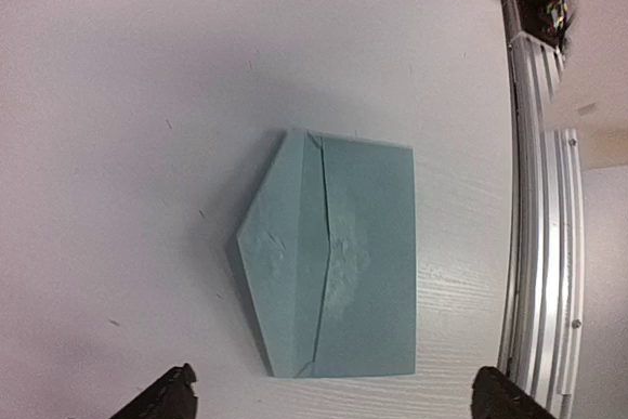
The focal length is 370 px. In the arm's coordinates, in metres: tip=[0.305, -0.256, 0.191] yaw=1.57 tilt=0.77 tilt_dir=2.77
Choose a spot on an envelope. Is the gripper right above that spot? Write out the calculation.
Envelope: pixel (363, 262)
Spot straight below the gripper: (253, 330)
Offset right in the picture: about 0.095 m
Offset up in the picture: about 0.059 m
Picture right, in the arm's axes = (cos(yaw), sin(yaw)) = (cos(1.57), sin(1.57)) = (0.001, 1.000)
Picture up, in the arm's axes = (-sin(yaw), cos(yaw)) = (-1.000, 0.001)
Move = offset right * picture right + offset up * picture up = 0.095 * (0.001, 1.000) + 0.059 * (-1.000, 0.001) = (-0.059, 0.095) m
Target = tip + move = (0.305, -0.256) + (-0.059, 0.095) = (0.246, -0.161) m
Distance to move = sqrt((-0.059)^2 + 0.095^2) = 0.112 m
Lined up (within 0.02 m)? 0.112 >= 0.02, so no
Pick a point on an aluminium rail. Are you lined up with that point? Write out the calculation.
Aluminium rail: pixel (541, 220)
Spot straight below the gripper: (253, 330)
Offset right in the picture: about 0.316 m
Offset up in the picture: about 0.106 m
Picture right, in the arm's axes = (cos(yaw), sin(yaw)) = (cos(1.57), sin(1.57)) = (0.001, 1.000)
Picture up, in the arm's axes = (-sin(yaw), cos(yaw)) = (-1.000, 0.001)
Move = offset right * picture right + offset up * picture up = 0.316 * (0.001, 1.000) + 0.106 * (-1.000, 0.001) = (-0.106, 0.316) m
Target = tip + move = (0.305, -0.256) + (-0.106, 0.316) = (0.199, 0.060) m
Distance to move = sqrt((-0.106)^2 + 0.316^2) = 0.333 m
Lined up (within 0.02 m)? 0.333 >= 0.02, so no
